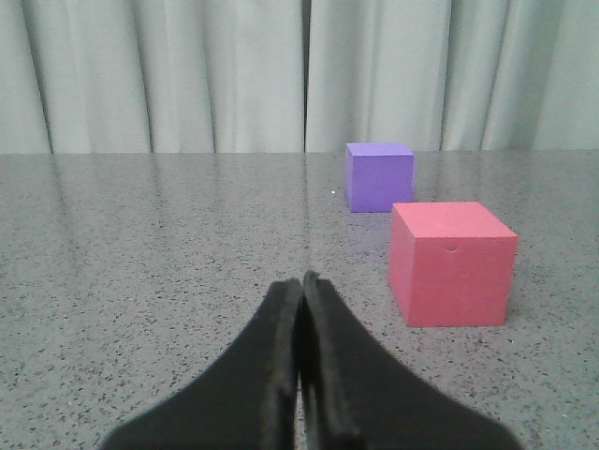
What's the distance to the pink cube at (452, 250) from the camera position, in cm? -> about 26.6 centimeters
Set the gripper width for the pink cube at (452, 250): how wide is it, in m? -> about 0.081 meters
